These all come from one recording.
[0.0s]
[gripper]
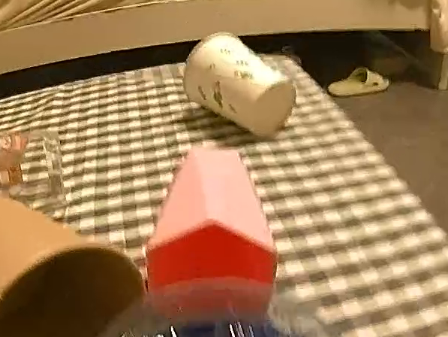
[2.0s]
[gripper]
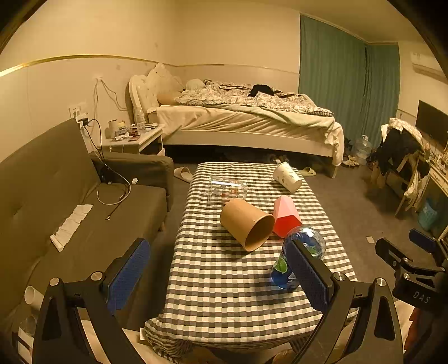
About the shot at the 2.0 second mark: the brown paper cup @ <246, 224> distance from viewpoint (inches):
12.0
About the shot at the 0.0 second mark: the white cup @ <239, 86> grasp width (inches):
2.4
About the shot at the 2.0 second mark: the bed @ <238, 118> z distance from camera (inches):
55.5
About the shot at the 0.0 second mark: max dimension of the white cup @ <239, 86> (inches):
4.0
